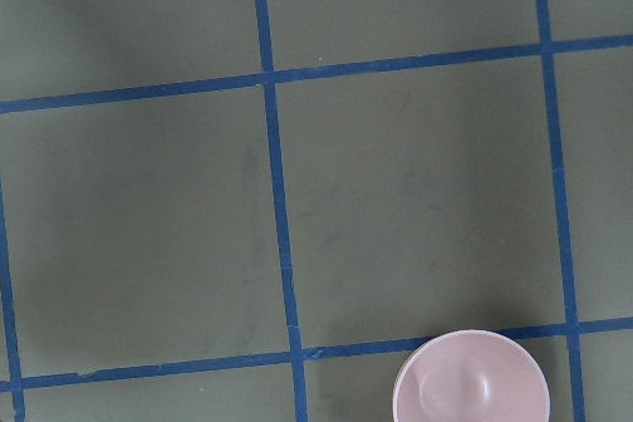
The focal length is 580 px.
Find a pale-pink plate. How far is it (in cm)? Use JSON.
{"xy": [470, 389], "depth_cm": 49.4}
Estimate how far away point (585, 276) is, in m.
0.491
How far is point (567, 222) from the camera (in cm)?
49.0
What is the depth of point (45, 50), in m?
0.495
